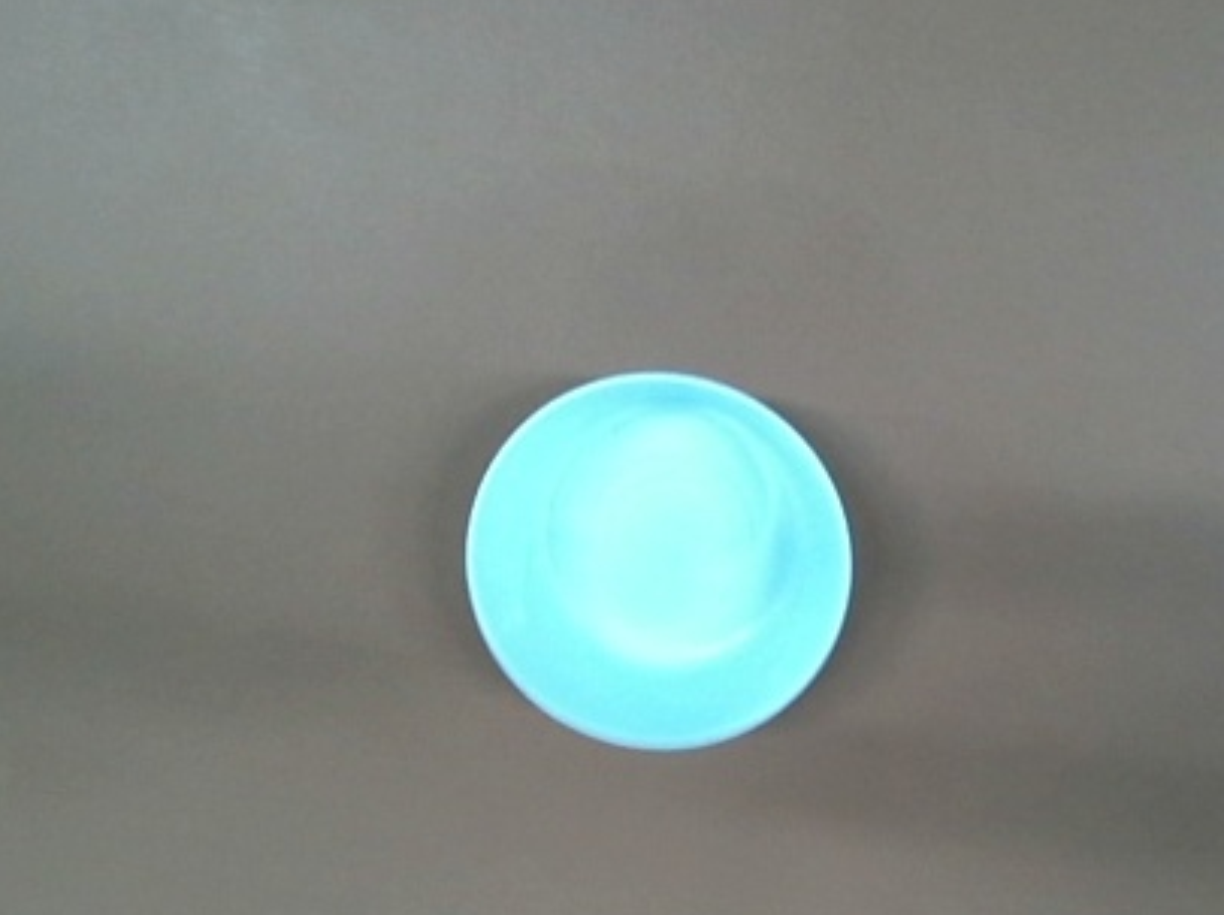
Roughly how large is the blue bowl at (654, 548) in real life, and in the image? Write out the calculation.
True size ≈ 12.2 cm
Opposite edges: (466, 560), (850, 560)
Size in the image = 850 − 466 = 384 px
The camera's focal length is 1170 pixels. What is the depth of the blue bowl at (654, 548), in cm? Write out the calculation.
Depth = focal length × true size ÷ size in the image = 1170 × 12.2 ÷ 384 = 37.2 cm
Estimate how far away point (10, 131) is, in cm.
37.8
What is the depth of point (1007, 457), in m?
0.390
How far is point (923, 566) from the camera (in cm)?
40.1
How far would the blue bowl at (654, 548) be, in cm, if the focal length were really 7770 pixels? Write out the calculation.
Depth = focal length × true size ÷ size in the image = 7770 × 12.2 ÷ 384 = 246.9 cm
